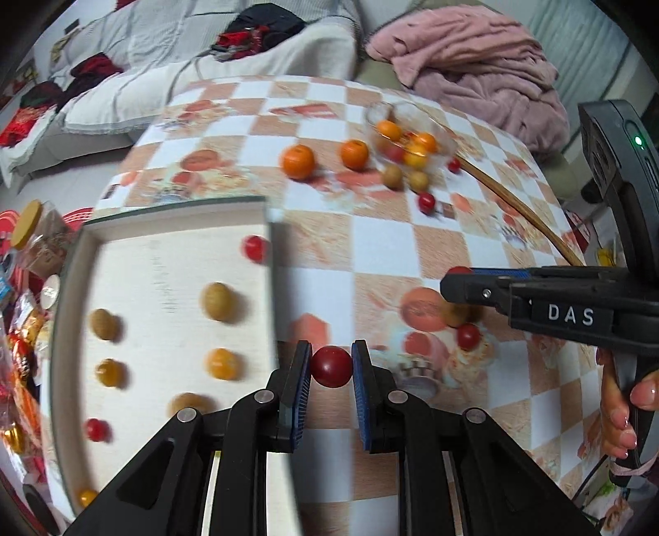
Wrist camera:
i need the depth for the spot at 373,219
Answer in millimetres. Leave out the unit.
251
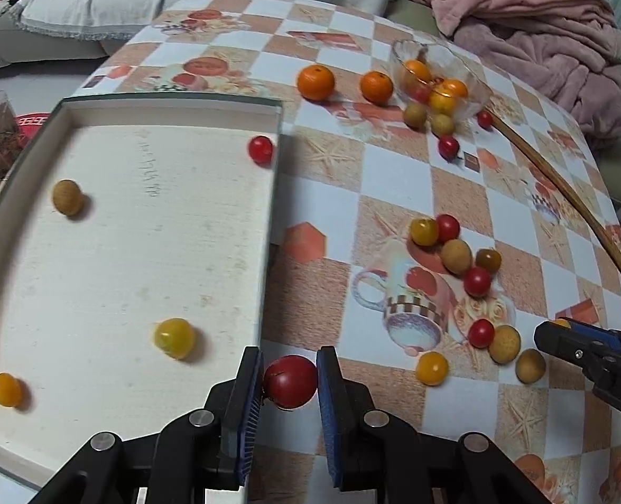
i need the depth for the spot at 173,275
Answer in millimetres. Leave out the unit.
190
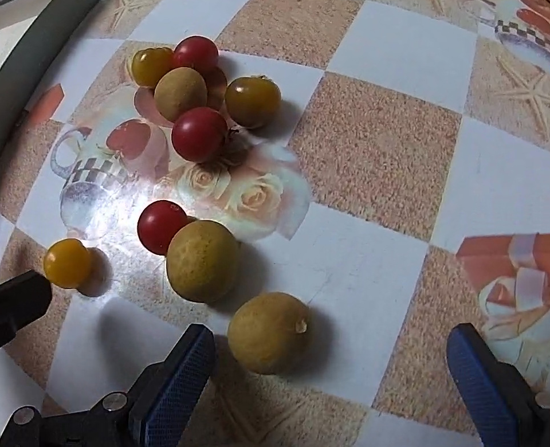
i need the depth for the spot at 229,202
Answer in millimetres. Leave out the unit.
139
